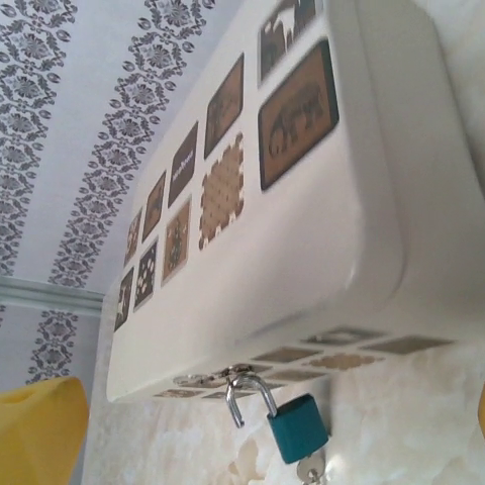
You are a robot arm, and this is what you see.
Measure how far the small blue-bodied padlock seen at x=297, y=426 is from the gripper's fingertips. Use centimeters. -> 10.7 centimeters
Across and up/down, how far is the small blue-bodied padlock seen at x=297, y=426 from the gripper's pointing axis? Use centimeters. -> right by 0.7 centimeters and down by 8.6 centimeters
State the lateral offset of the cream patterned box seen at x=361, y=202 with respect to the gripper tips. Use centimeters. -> right by 1.9 centimeters
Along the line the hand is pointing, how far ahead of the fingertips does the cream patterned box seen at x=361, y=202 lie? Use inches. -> 0.9 inches
